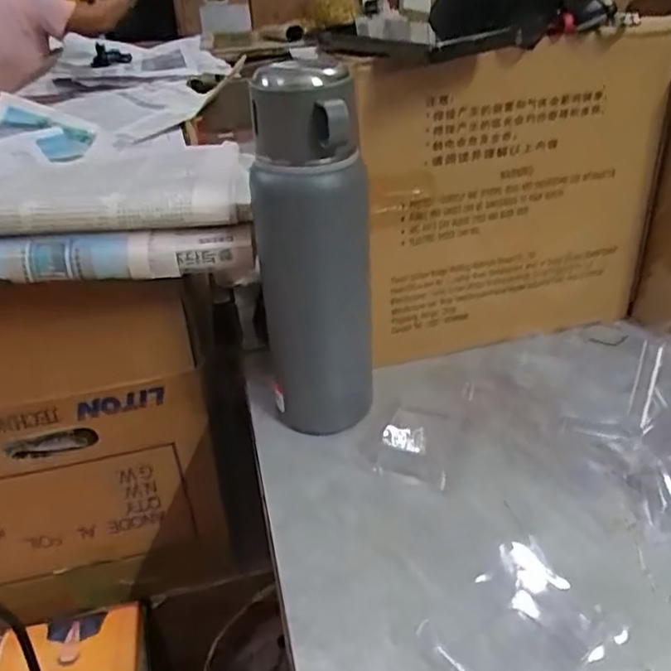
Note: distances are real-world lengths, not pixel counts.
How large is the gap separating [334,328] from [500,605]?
23.9 centimetres

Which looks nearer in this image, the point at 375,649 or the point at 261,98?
the point at 375,649

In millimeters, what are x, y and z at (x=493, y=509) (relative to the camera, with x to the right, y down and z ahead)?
(109, 120, 441)

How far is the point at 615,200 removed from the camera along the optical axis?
578 millimetres

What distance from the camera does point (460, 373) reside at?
568mm

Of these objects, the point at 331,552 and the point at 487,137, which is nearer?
the point at 331,552

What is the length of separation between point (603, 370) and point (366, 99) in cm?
30.2

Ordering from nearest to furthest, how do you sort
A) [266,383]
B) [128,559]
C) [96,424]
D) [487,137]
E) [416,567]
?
[416,567], [487,137], [266,383], [96,424], [128,559]

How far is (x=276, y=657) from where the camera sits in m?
0.738

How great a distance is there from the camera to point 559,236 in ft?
1.929

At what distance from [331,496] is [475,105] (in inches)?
12.91

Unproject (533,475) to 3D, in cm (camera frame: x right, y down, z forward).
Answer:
(14.5, 10.2, 46.4)

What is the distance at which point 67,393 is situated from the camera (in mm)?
627

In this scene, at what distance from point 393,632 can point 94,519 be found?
0.463 meters

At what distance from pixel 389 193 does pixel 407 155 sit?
33 millimetres

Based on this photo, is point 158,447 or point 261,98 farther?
point 158,447

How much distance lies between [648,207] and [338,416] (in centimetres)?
35.0

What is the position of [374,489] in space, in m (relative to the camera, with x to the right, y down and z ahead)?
(0.028, 0.112, 0.466)

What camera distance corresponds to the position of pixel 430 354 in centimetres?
61.7

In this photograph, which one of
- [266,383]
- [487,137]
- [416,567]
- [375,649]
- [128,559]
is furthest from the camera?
[128,559]

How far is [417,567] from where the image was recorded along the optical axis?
16.09 inches

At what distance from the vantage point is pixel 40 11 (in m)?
2.409

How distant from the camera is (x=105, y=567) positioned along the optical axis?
0.753 metres
